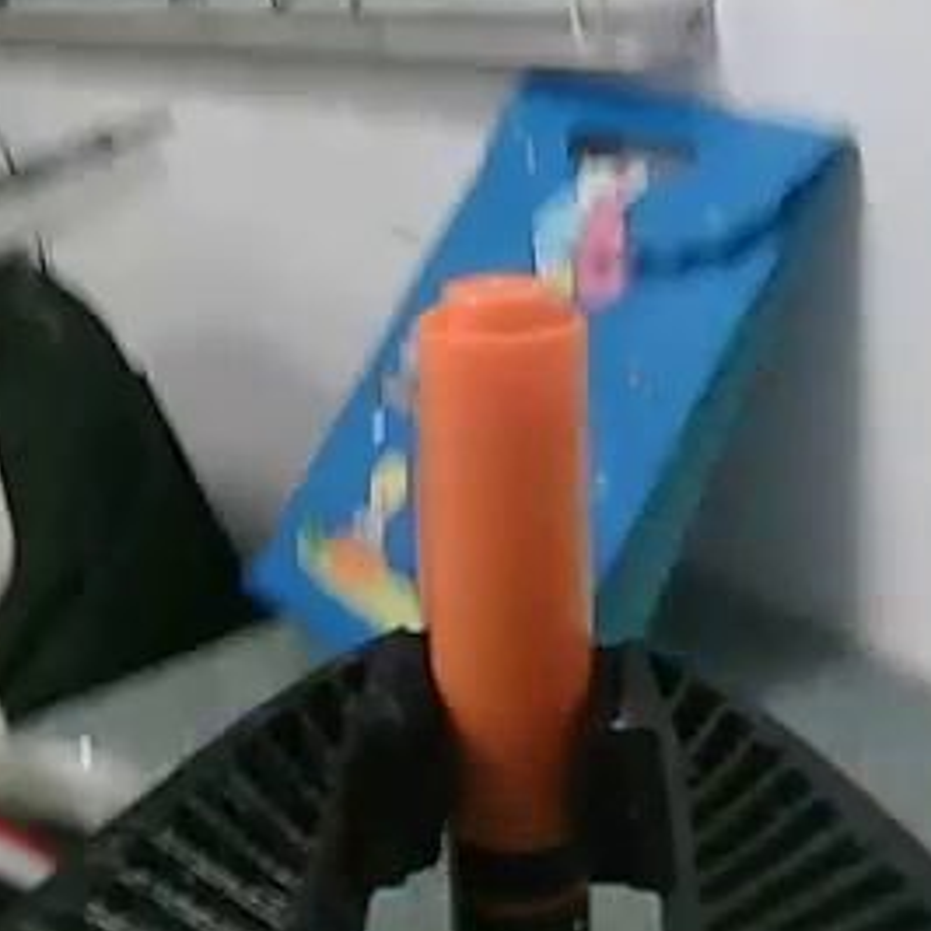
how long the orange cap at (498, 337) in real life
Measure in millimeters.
44 mm.
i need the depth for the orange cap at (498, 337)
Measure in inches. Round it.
Somewhere near 5 in.
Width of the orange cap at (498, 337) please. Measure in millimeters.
Just about 13 mm.
